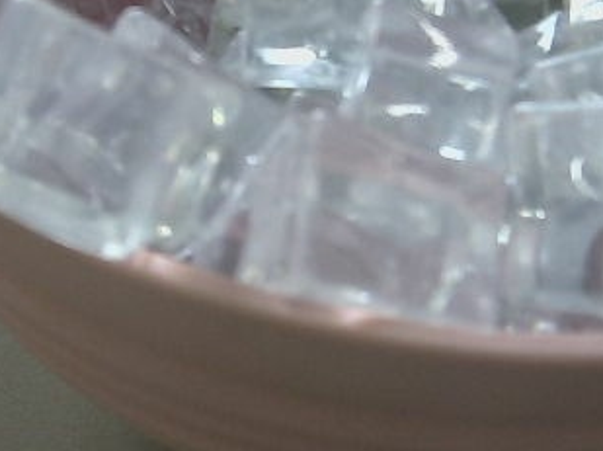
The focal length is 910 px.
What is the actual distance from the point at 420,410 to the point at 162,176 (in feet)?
0.128

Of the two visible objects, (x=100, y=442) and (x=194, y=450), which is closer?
(x=194, y=450)

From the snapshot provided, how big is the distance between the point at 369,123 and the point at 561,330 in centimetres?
3.3

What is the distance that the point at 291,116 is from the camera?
9.9cm

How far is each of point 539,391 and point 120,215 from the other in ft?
0.165

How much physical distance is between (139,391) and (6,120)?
0.043 m

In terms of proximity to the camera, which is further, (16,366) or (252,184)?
(16,366)

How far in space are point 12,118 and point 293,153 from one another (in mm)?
32

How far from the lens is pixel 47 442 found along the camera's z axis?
0.212m

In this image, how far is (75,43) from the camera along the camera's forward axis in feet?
0.334

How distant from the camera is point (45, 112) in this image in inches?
3.91

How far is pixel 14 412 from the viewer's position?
216mm

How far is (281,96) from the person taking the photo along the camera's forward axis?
133 millimetres

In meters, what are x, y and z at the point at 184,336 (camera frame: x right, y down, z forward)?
(-0.014, 0.013, 0.105)

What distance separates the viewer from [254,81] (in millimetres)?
131

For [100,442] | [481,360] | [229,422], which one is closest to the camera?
[481,360]

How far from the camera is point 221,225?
103mm

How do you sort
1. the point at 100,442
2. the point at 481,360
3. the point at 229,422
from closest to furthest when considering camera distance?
the point at 481,360, the point at 229,422, the point at 100,442

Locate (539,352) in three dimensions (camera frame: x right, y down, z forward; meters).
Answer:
(0.024, 0.013, 0.096)

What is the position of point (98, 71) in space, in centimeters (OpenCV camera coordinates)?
(-2.3, -1.7, 10.1)

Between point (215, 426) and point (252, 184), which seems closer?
point (252, 184)

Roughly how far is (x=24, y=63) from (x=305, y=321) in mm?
43

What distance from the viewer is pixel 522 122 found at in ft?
0.363
